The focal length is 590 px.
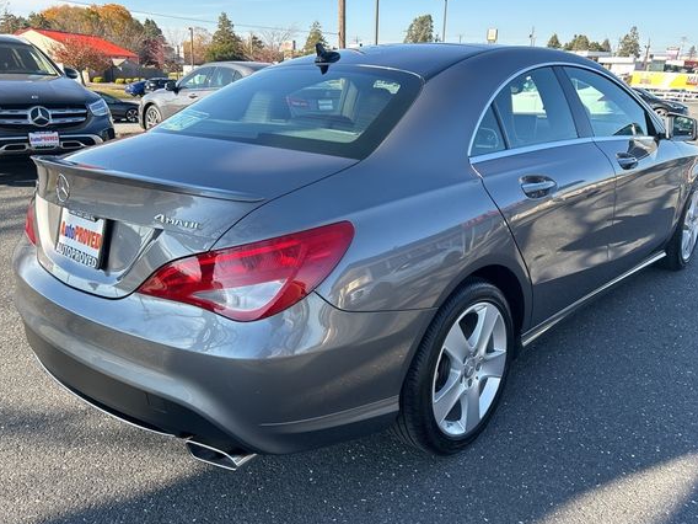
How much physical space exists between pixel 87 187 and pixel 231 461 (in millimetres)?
1042

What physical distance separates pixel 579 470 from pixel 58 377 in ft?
6.68

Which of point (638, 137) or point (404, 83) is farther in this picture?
point (638, 137)

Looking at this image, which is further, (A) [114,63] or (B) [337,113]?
(A) [114,63]

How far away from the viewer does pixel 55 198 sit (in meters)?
2.20

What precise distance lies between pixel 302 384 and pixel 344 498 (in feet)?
2.15

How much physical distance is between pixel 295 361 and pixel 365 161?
761 millimetres

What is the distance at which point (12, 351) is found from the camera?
10.5 ft

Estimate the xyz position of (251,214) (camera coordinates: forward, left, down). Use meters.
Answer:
(1.77, 0.29, -0.14)

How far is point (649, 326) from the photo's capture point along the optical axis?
3.73 m

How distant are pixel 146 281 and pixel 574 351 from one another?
2.50 metres

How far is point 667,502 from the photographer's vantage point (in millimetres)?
2200

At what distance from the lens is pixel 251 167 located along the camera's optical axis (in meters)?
2.04

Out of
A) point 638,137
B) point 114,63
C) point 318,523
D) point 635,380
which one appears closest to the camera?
point 318,523

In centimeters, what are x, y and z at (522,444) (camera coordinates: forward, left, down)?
(253, -75, 78)

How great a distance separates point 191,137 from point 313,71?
78 centimetres

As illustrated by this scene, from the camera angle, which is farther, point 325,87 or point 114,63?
point 114,63

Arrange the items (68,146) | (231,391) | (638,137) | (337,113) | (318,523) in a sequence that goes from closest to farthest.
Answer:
(231,391) < (318,523) < (337,113) < (638,137) < (68,146)

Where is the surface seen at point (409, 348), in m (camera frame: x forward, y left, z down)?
(2.05, -0.21, 0.30)

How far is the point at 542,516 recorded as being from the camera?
2.12 m

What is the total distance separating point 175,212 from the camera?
1.82m

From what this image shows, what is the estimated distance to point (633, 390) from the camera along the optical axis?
2977 millimetres

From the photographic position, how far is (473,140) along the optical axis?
7.99 feet
